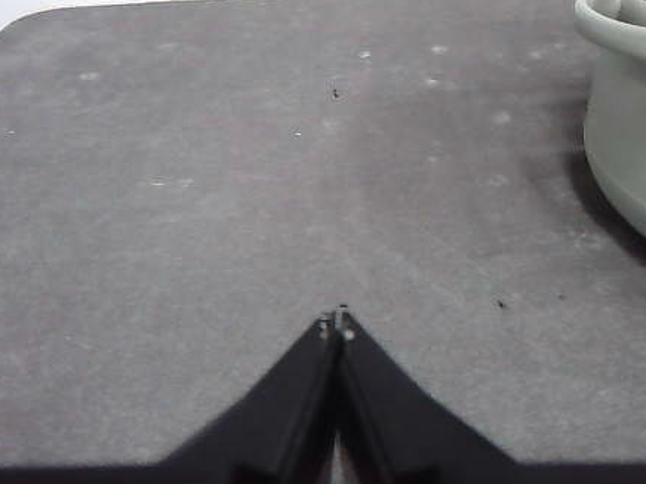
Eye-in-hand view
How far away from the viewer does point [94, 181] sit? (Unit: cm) ~42.3 cm
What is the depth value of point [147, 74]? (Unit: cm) ~56.8 cm
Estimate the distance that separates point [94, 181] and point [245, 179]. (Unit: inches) ~3.8 in
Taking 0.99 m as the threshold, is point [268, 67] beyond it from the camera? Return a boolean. False
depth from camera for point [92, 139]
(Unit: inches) ~18.5 in
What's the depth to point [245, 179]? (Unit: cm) ~41.3 cm
